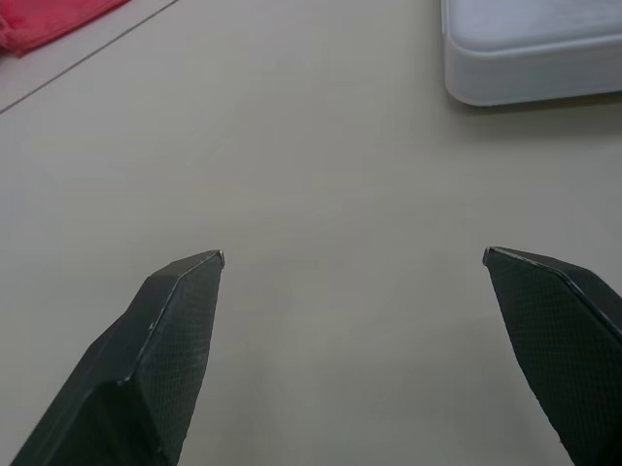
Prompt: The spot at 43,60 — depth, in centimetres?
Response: 28.2

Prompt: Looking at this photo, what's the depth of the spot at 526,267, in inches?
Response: 3.2

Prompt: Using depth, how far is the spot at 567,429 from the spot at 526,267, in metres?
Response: 0.032

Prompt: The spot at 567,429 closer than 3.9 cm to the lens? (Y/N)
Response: N.

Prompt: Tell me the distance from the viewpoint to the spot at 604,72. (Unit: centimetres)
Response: 12.4

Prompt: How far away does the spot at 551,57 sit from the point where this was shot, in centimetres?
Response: 12.3

